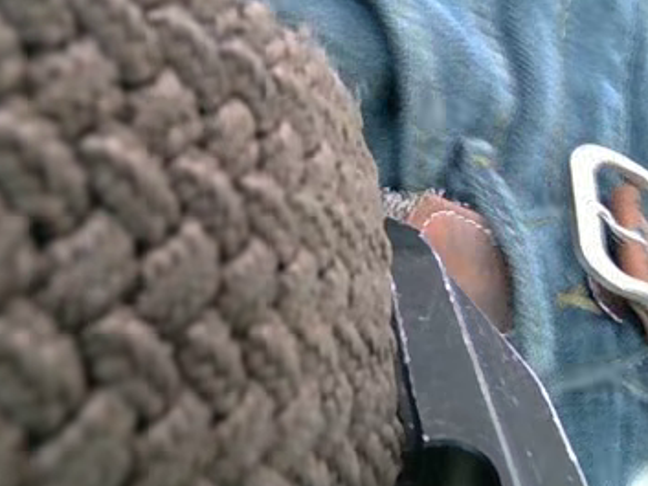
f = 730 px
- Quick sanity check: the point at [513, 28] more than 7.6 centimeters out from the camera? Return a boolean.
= true
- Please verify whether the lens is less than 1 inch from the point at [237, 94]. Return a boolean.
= false
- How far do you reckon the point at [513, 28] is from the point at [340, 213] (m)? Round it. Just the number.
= 0.10
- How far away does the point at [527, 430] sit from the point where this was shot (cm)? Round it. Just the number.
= 6
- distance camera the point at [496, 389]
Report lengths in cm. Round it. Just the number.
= 7
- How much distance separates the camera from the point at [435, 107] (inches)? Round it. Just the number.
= 4
